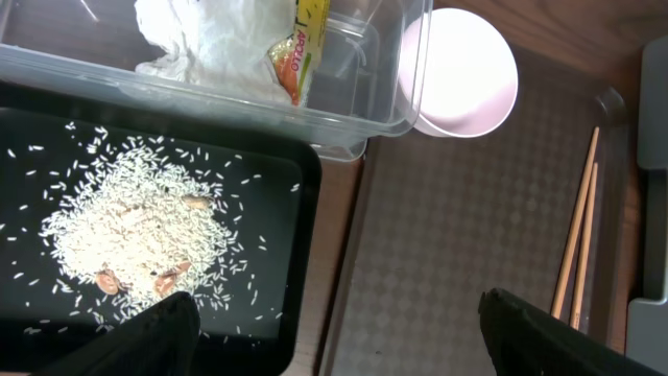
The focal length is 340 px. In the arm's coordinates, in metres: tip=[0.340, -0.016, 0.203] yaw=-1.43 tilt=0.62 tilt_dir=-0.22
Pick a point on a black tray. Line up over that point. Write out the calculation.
Black tray: at (36, 111)
Going straight down, the gripper lands at: (277, 253)
Error right in the picture ≈ -0.192 m
Error up in the picture ≈ 0.111 m
Picture right, in the arm's axes = (cos(yaw), sin(yaw)) = (cos(-1.43), sin(-1.43)) = (0.140, -0.990)
Picture up, in the arm's axes = (-sin(yaw), cos(yaw)) = (0.990, 0.140)
Move = error right · picture right + error up · picture up = -0.192 · (0.140, -0.990) + 0.111 · (0.990, 0.140) = (0.083, 0.206) m
Goal = tip + move = (0.340, -0.016) + (0.083, 0.206) = (0.423, 0.190) m
Length of the move = √(0.083² + 0.206²) = 0.222 m
Lined up to begin with (within 0.02 m)? 0.222 ≥ 0.02, so no
